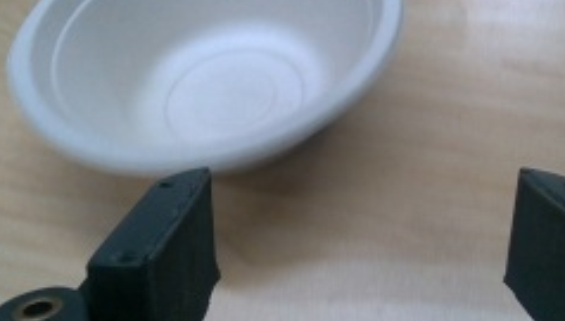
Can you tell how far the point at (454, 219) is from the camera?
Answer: 16.6 centimeters
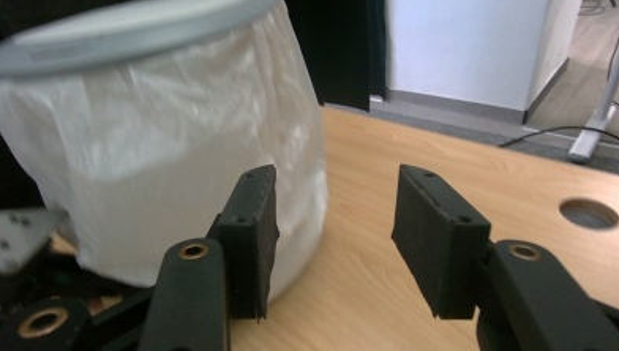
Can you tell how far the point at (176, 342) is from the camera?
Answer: 4.8 centimeters
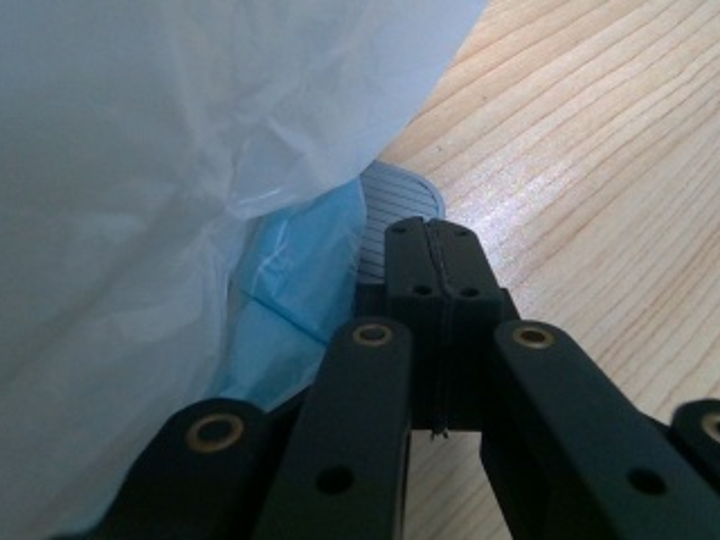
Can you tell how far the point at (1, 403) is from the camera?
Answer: 11.7 centimeters
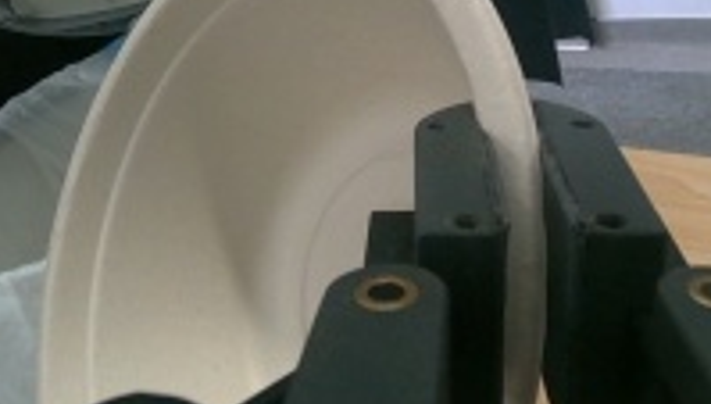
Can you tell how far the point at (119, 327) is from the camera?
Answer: 20.3 centimeters
